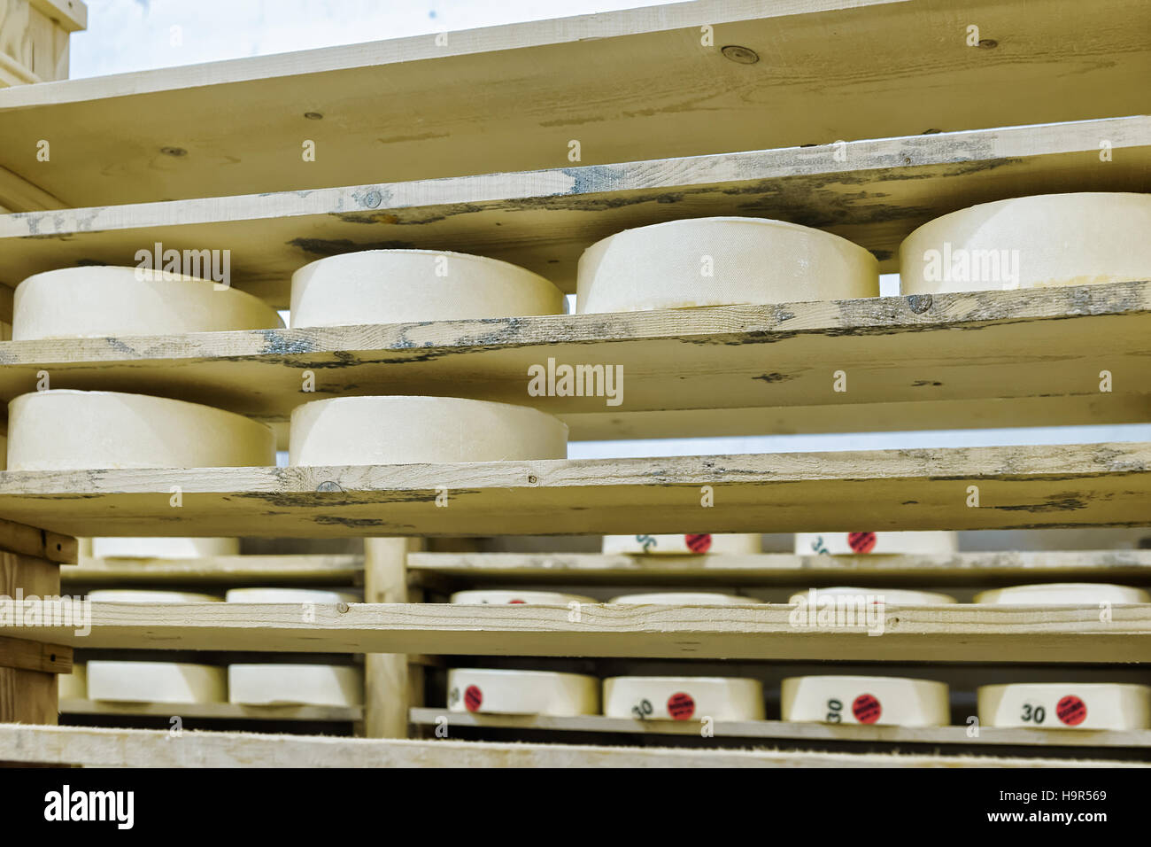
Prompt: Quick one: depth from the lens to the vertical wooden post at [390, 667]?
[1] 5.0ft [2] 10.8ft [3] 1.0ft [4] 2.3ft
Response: [2]

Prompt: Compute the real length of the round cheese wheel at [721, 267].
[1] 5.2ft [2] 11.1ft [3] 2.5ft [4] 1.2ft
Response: [4]

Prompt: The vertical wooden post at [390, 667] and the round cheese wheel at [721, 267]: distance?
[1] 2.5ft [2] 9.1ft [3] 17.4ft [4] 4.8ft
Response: [4]

